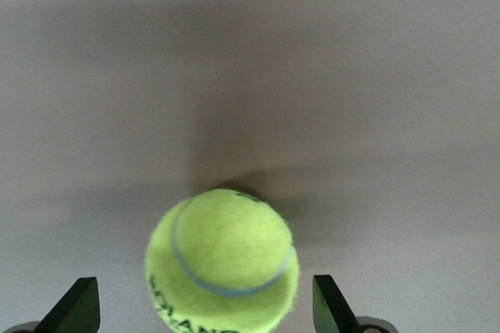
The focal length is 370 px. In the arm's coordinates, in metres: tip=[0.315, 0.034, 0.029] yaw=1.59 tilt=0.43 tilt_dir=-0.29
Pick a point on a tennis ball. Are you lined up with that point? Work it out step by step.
Tennis ball: pixel (220, 268)
Going straight down, the gripper lands at: (206, 282)
Gap right in the image ≈ 0.009 m
Gap up in the image ≈ 0.024 m
Image right, in the arm's axes = (cos(yaw), sin(yaw)) = (cos(1.59), sin(1.59)) = (-0.019, 1.000)
Image up, in the arm's axes = (-sin(yaw), cos(yaw)) = (-1.000, -0.019)
Move = gap right * image right + gap up * image up = 0.009 * (-0.019, 1.000) + 0.024 * (-1.000, -0.019) = (-0.024, 0.009) m
Target = tip + move = (0.315, 0.034) + (-0.024, 0.009) = (0.291, 0.043) m
Distance to move = sqrt((-0.024)^2 + 0.009^2) = 0.026 m
Lined up (within 0.02 m)? 0.026 >= 0.02, so no
